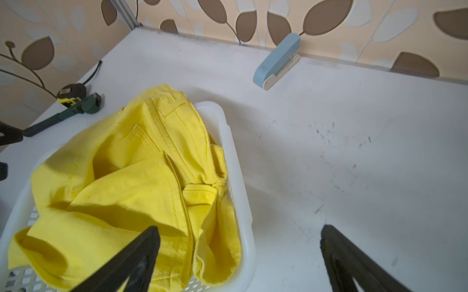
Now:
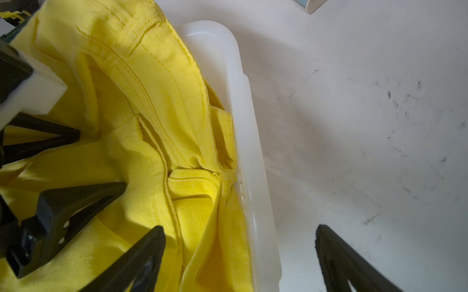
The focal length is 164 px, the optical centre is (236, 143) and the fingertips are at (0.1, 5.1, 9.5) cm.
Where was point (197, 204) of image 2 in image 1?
[202, 208]
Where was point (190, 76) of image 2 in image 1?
[199, 128]
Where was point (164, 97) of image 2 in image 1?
[183, 142]
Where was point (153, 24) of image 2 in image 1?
[183, 102]
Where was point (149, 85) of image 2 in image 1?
[173, 134]
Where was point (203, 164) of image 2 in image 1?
[205, 180]
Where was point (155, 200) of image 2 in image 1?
[174, 205]
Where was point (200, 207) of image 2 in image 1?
[204, 210]
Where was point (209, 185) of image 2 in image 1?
[209, 194]
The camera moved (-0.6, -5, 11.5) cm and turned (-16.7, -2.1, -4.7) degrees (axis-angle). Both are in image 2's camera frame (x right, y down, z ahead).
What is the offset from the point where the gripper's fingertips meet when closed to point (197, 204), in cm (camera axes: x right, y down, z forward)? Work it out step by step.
Match in image 1: (202, 208)
Lens distortion: small
With the camera's turn undone = (202, 208) rotated by (16.7, 2.1, 4.7) degrees = (207, 154)
Disparity in y = 154 − 204 = -50 px
Pixels from centre = 154 − 143 = 11 px
Depth = (focal length × move down − pixels from centre × move ahead) / disparity = (164 × (-5) − 11 × 11.5) / (-50) = (-820 − 126.5) / (-50) = -946.5 / (-50) = 18.9 cm
Right of the camera ≈ -4.5 cm
Down from the camera ≈ 6.5 cm
Offset = (right, down, depth) − fingertips = (-4.5, 6.5, 18.9) − (0.1, 5.1, 9.5) = (-4.6, 1.4, 9.4) cm
Between the fingers? no
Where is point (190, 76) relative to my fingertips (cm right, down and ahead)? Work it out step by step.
Match in image 1: (199, 128)
Lens distortion: small
With the camera's turn undone = (199, 128) rotated by (16.7, 2.1, 4.7) degrees = (206, 74)
Disparity in x = 206 − 190 = 16 px
Pixels from centre = 206 − 236 = -30 px
Depth = (focal length × move right − pixels from centre × move ahead) / disparity = (164 × (-0.6) − (-30) × 11.5) / 16 = (-98.4 − (-345)) / 16 = 246.6 / 16 = 15.4 cm
Right of the camera ≈ -4.3 cm
Down from the camera ≈ -5.9 cm
Offset = (right, down, depth) − fingertips = (-4.3, -5.9, 15.4) − (0.1, 5.1, 9.5) = (-4.4, -11.0, 5.9) cm
Between the fingers? no
